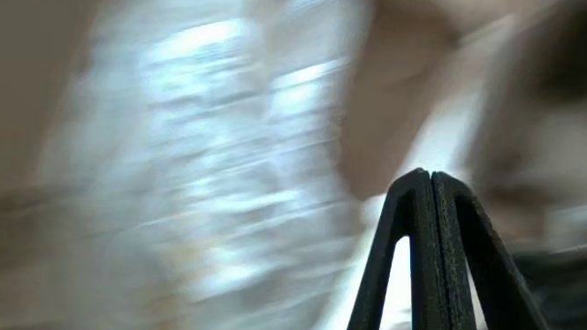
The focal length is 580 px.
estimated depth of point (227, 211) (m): 0.34
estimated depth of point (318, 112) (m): 0.39
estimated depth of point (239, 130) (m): 0.33
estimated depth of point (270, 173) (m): 0.35
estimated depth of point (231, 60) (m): 0.31
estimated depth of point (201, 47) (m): 0.30
